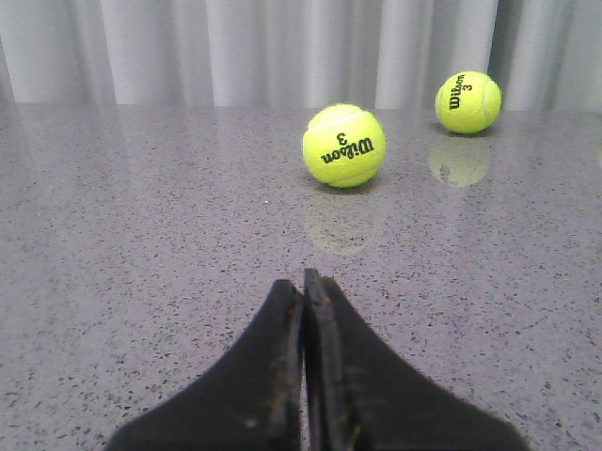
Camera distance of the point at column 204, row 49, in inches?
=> Approximately 24.8 in.
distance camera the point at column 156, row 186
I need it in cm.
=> Approximately 39.4 cm.
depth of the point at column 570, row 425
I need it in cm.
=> Approximately 17.7 cm.
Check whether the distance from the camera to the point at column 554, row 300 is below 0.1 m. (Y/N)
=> N.
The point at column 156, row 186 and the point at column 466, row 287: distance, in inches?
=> Approximately 10.3 in.
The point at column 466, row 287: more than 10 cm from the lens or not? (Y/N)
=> Y.
